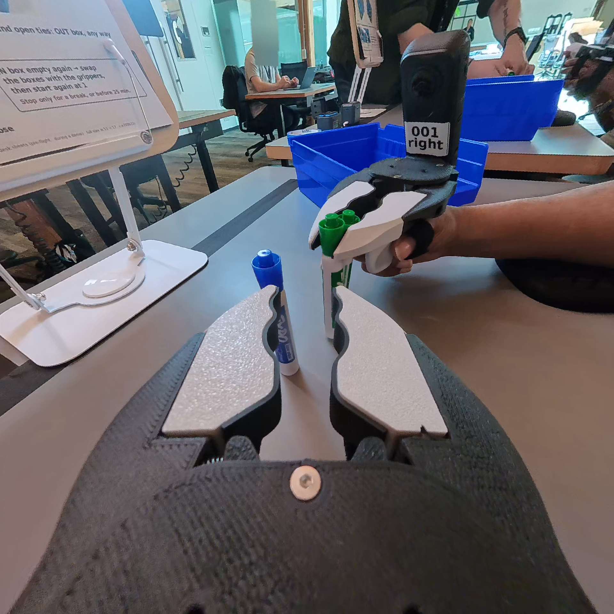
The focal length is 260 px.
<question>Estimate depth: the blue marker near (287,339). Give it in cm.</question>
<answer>roughly 20.3 centimeters</answer>
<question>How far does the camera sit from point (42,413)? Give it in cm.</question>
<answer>roughly 22.3 centimeters</answer>
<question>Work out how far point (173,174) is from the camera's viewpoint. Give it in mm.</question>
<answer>roughly 3430 millimeters</answer>
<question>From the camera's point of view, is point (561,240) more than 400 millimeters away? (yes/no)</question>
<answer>no</answer>
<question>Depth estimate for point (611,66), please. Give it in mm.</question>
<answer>roughly 640 millimeters</answer>
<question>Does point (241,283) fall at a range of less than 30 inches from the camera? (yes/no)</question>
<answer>yes</answer>
